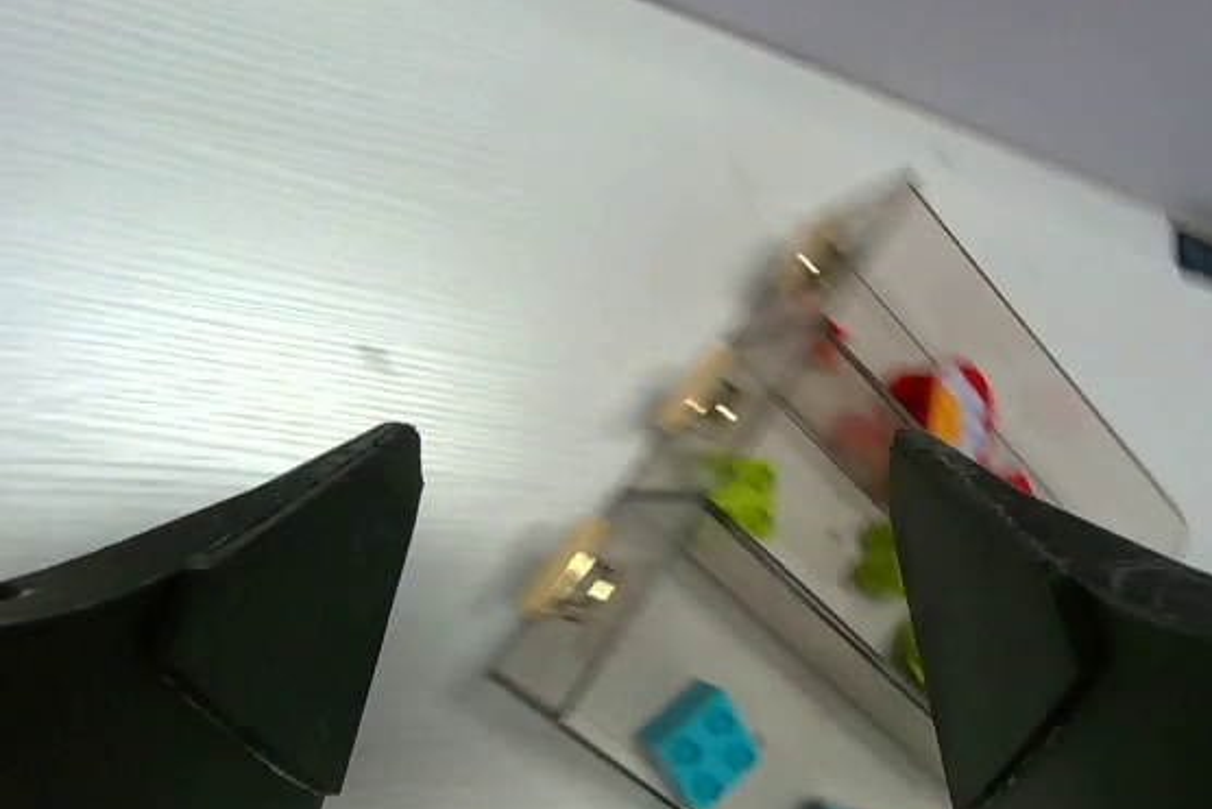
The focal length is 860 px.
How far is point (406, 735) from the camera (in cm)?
27.2
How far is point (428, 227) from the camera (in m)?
0.30
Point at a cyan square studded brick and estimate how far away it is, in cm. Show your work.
Position in the image: (700, 746)
Edges: (666, 706), (736, 784)
Apparent size = √((736 − 666)² + (784 − 706)²) = 105 px
True size ≈ 3.6 cm
Distance = focal length × true size ÷ apparent size = 860 × 3.6 ÷ 105 = 29.5 cm
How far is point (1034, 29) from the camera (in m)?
0.37
